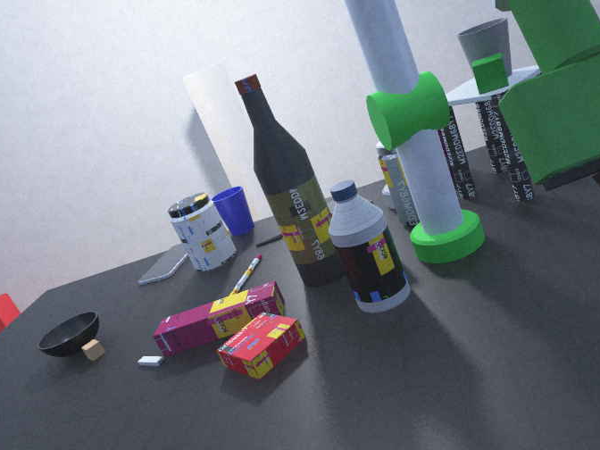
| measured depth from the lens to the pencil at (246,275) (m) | 0.882 |
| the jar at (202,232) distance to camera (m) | 0.953 |
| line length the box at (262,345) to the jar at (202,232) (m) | 0.381 |
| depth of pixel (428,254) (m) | 0.680 |
